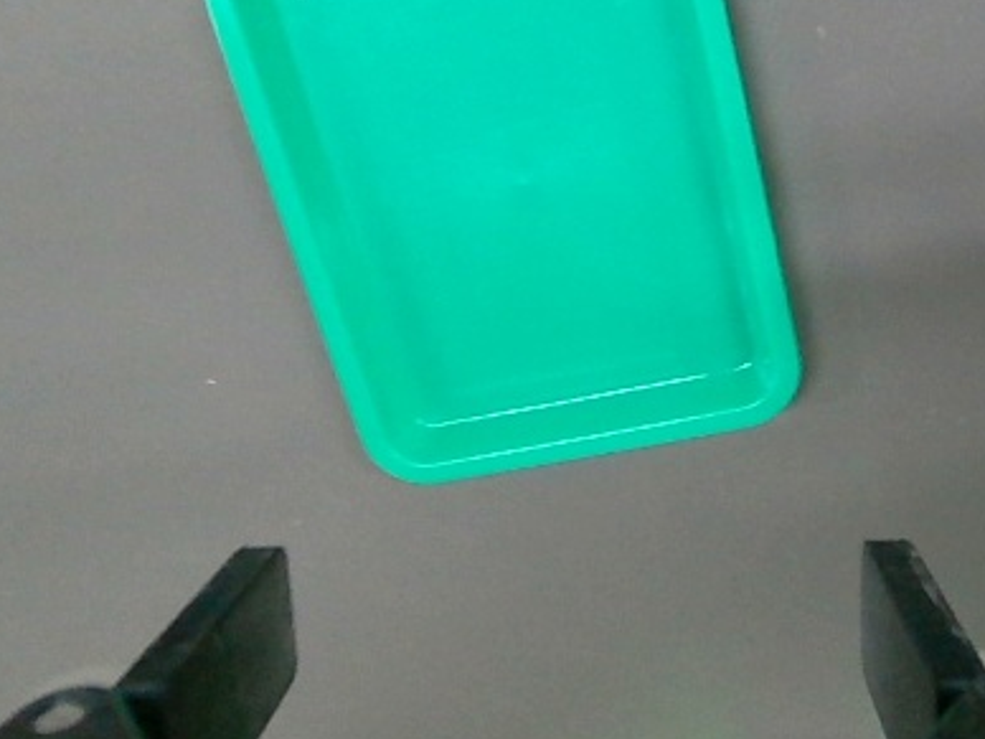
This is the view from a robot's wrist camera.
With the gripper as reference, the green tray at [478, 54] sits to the left.
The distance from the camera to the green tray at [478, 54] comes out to fifty-four centimetres.
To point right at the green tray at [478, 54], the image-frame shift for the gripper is up.
